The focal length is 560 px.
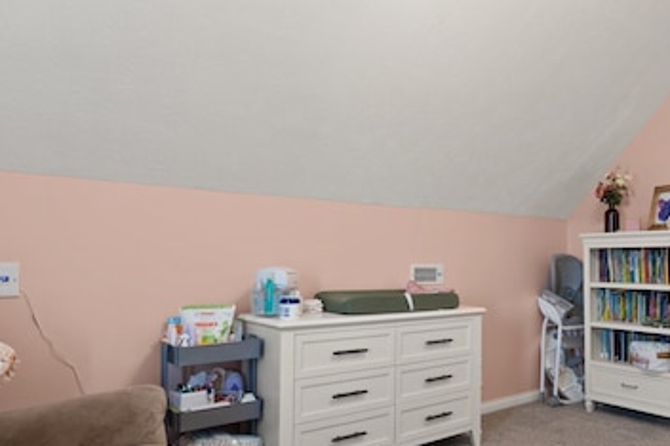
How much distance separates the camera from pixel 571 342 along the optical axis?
13.1ft

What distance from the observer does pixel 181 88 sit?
2.49 meters

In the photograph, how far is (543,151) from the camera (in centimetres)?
365

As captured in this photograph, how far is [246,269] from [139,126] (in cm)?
83

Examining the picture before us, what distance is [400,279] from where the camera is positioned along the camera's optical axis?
3.48m

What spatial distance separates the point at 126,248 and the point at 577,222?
3.28 m

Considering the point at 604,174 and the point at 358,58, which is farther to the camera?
the point at 604,174

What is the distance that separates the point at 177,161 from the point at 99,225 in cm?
43

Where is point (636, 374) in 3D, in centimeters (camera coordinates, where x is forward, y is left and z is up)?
(340, -199, -100)

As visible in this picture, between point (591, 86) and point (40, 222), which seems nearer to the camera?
point (40, 222)

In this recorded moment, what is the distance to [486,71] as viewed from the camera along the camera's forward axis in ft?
9.82

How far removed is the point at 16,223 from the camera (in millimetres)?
2457

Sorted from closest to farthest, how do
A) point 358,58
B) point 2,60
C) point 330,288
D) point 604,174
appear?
1. point 2,60
2. point 358,58
3. point 330,288
4. point 604,174

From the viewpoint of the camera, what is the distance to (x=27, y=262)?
246cm

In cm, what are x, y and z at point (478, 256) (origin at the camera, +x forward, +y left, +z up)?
(382, -101, -23)

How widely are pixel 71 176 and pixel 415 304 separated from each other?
1672 millimetres

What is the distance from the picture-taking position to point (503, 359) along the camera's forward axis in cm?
387

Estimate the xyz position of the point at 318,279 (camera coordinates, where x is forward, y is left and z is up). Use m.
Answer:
(3.15, 0.07, -0.32)

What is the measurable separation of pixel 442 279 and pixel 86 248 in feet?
6.78

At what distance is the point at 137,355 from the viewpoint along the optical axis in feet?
8.65

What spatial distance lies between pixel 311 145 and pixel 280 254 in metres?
0.59

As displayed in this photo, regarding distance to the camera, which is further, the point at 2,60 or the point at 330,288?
the point at 330,288

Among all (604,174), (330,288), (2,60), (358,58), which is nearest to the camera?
(2,60)
